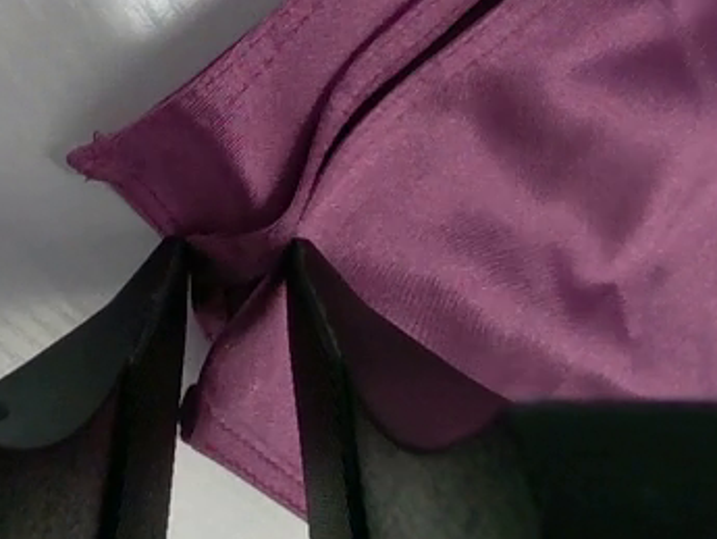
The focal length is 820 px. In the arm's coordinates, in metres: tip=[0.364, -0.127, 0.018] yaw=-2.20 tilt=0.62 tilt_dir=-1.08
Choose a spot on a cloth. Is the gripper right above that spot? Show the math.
Cloth: at (585, 111)
Spot straight below the gripper: (233, 262)
Error right in the picture ≈ 0.075 m
Error up in the picture ≈ 0.023 m
Picture right, in the arm's axes = (cos(yaw), sin(yaw)) = (cos(-2.20), sin(-2.20)) = (-0.589, -0.808)
Picture up, in the arm's axes = (-sin(yaw), cos(yaw)) = (0.808, -0.589)
Move = error right × picture right + error up × picture up = 0.075 × (-0.589, -0.808) + 0.023 × (0.808, -0.589) = (-0.026, -0.074) m
Target = tip + move = (0.364, -0.127) + (-0.026, -0.074) = (0.338, -0.201) m
Length of the move = √((-0.026)² + (-0.074)²) = 0.078 m
Lined up (within 0.02 m)? 0.078 ≥ 0.02, so no
